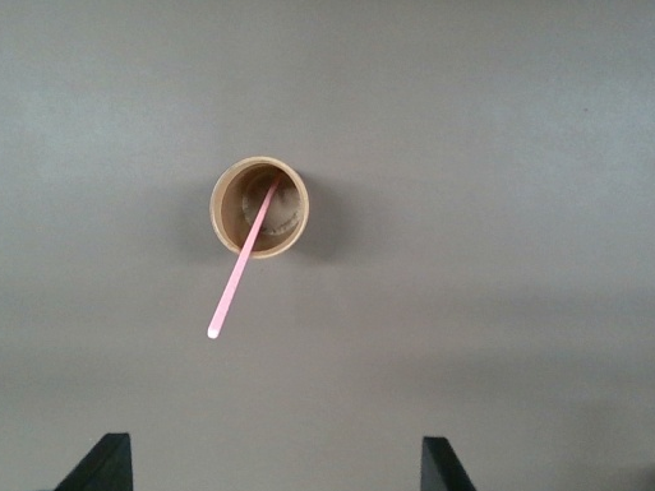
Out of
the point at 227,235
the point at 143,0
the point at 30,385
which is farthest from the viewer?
the point at 30,385

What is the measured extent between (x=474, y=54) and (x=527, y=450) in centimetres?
44.1

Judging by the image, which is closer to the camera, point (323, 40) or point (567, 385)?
point (323, 40)

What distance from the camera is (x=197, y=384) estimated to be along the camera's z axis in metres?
0.547

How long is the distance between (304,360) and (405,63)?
0.332 meters

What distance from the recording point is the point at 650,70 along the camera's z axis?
20.37 inches

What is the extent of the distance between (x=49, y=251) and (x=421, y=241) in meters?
0.405

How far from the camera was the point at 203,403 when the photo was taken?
1.802 feet

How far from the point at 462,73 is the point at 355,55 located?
0.111m

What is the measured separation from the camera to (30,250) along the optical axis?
0.527 metres

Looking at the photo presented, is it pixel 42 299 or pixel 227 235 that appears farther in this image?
pixel 42 299

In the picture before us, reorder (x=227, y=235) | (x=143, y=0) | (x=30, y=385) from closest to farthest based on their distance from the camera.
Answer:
(x=227, y=235) → (x=143, y=0) → (x=30, y=385)

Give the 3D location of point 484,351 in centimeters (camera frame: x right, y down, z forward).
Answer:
(17.4, 11.8, 54.7)

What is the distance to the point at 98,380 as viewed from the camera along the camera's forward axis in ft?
1.785

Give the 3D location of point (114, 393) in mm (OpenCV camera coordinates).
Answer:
(-243, 169, 546)

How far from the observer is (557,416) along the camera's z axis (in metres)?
0.557

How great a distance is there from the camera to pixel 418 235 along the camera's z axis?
20.95 inches

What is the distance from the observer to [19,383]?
543mm

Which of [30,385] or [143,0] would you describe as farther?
[30,385]

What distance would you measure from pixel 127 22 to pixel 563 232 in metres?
0.505

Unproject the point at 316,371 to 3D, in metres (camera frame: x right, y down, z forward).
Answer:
(-0.013, 0.142, 0.547)

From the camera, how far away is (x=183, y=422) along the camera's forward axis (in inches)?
21.70

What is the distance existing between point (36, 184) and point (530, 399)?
593 millimetres
